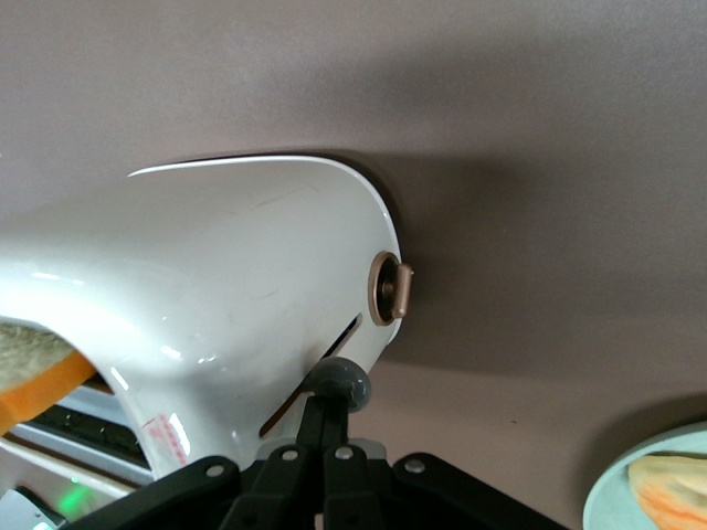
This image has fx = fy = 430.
### For this image, determine the depth of point (665, 189). In cm, please. No need to be exact.
19 cm

### What is the distance between point (231, 315) and point (252, 443), measured point to point (cm)? No need to be exact.
4 cm

### What distance is point (158, 496) from the camera at (cm)? No need to be exact.
9 cm

### Estimate the distance between the camera and point (65, 113). In cm, please. No need to be exact.
34 cm

### Let me know the depth of point (388, 346). In cm, please. No need to be exact.
30 cm

